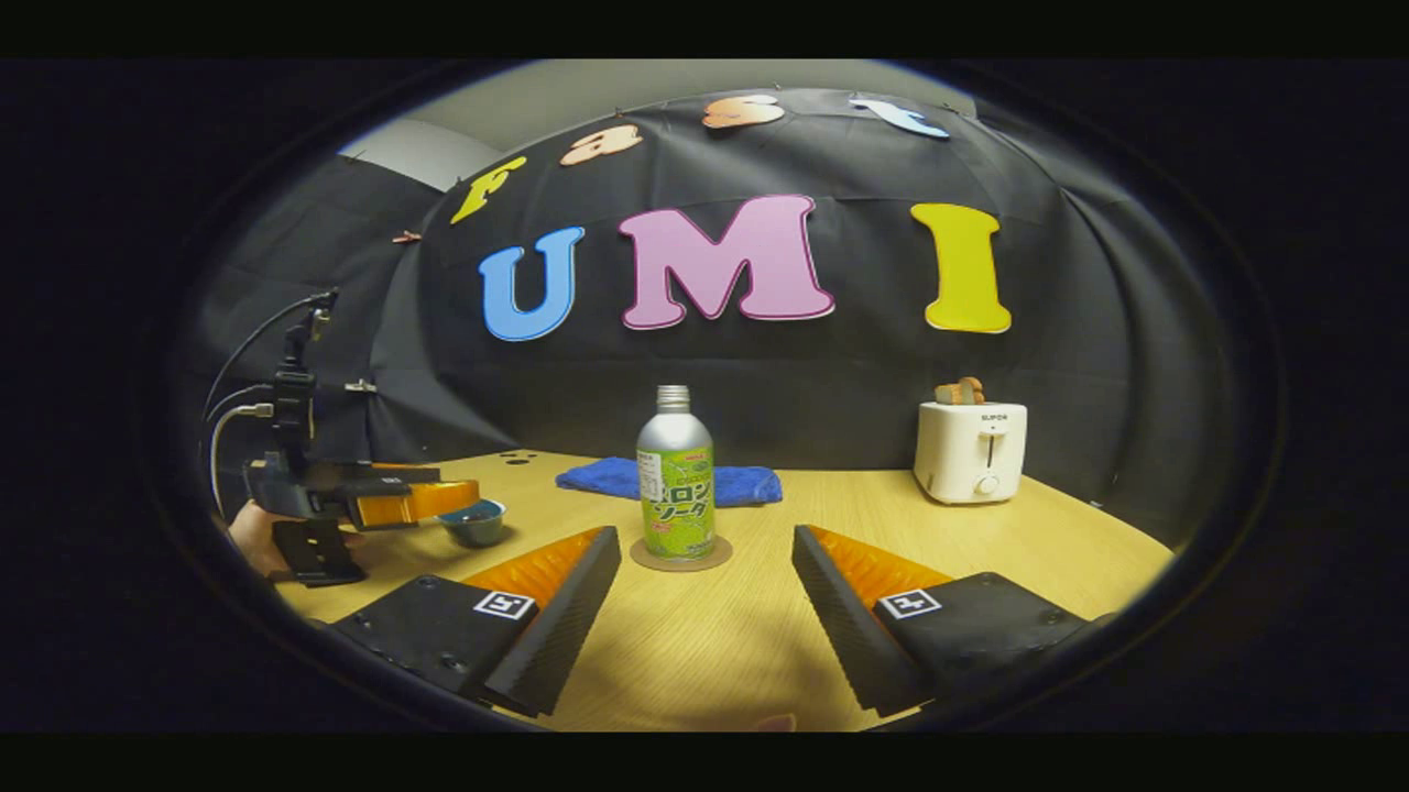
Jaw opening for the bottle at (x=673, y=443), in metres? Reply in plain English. The width of the bottle at (x=673, y=443) is 0.063 metres.
